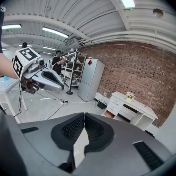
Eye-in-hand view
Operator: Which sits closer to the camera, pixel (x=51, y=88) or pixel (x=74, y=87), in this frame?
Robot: Pixel (x=51, y=88).
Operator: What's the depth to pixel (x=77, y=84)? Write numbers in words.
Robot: Three hundred six centimetres.
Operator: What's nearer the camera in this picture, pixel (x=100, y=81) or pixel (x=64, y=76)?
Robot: Pixel (x=100, y=81).
